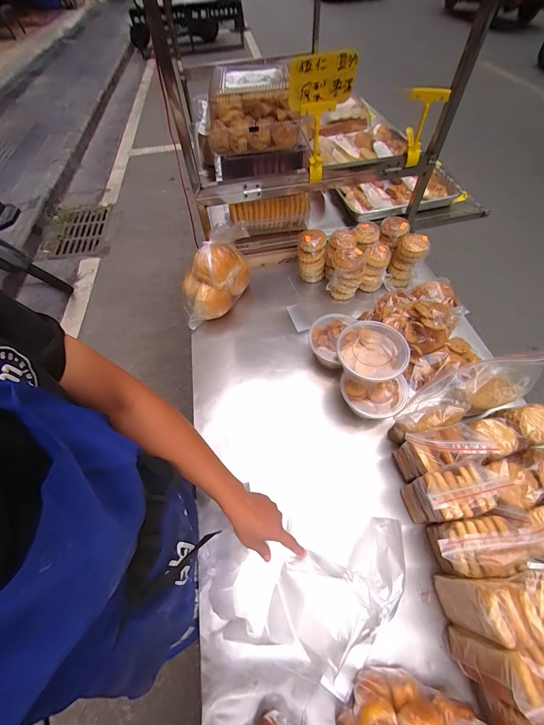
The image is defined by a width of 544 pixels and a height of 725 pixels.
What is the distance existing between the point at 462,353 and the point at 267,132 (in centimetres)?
74.2

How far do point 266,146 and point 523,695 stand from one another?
108.3 centimetres

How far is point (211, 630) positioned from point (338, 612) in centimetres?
22.0

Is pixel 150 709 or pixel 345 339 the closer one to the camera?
pixel 345 339

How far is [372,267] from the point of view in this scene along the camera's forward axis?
807 millimetres

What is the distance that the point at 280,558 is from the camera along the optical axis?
541 mm

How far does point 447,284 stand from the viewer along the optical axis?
78.5 cm

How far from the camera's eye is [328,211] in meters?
1.044

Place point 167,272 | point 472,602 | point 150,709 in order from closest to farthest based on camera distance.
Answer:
point 472,602, point 150,709, point 167,272

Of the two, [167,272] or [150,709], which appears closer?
[150,709]

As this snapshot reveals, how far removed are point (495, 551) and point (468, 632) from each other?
0.141m

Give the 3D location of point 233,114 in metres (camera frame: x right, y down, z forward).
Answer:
(-0.100, -0.643, 0.733)

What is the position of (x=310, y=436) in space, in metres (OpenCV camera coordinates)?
(0.105, 0.201, 0.773)

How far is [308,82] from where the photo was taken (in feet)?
1.945

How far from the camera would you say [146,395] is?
1.375 ft

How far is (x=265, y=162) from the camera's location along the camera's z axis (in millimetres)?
781

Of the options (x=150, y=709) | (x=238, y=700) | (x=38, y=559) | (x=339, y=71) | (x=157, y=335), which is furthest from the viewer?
(x=157, y=335)

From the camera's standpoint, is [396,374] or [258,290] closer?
[396,374]

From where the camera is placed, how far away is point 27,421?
0.211 metres

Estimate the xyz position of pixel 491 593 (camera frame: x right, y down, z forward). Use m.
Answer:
(0.289, 0.305, 0.372)

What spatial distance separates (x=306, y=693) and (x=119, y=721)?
3.291 feet

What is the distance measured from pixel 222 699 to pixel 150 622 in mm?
232

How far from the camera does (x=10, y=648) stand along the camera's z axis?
0.171 m
